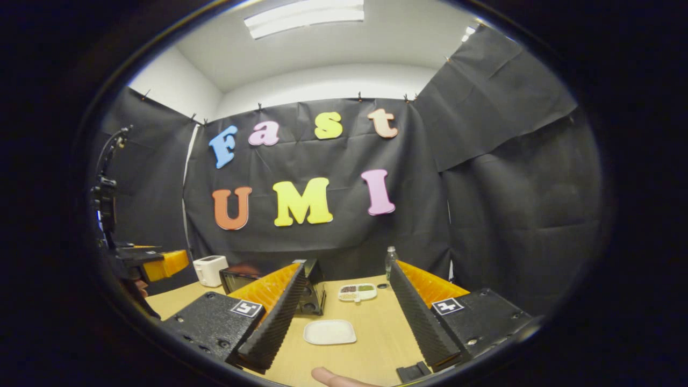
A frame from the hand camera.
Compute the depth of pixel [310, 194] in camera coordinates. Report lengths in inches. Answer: 40.9 inches.
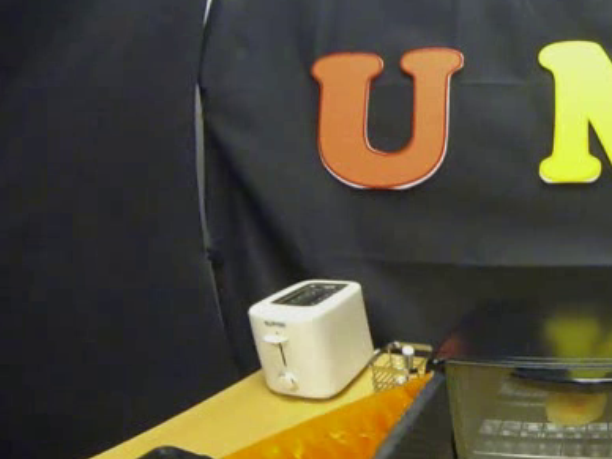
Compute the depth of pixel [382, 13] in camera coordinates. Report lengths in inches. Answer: 36.2 inches.
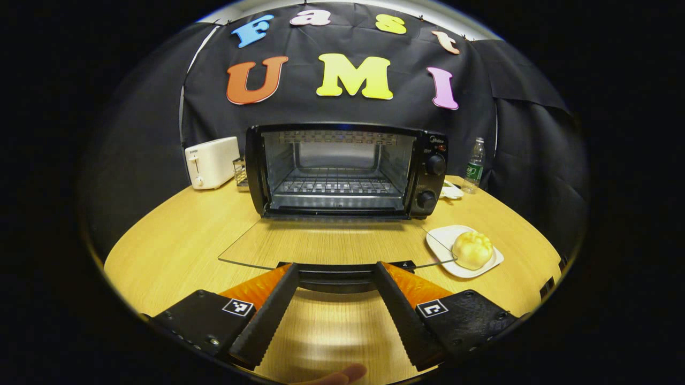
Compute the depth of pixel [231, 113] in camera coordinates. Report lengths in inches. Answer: 22.5 inches.
